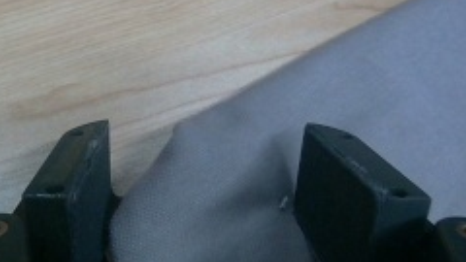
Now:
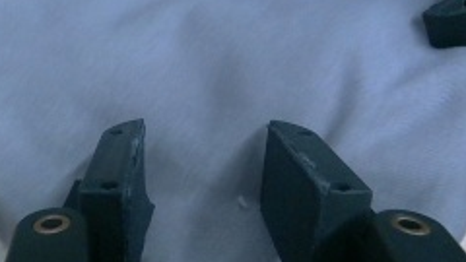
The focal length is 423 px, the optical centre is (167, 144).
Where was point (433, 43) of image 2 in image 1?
moved
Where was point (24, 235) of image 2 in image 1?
on the gripper
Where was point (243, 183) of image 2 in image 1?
moved
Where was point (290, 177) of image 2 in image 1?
on the gripper
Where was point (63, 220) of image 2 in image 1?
on the gripper
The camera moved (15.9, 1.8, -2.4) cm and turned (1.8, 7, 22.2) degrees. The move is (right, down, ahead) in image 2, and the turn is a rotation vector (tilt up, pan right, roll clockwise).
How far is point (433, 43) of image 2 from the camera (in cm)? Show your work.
In image 1: it moved, so can't triangulate
Depth by eye ≈ 14.6 cm
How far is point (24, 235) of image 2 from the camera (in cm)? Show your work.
In image 1: it moves with the camera, so can't triangulate
Depth by eye ≈ 6.7 cm
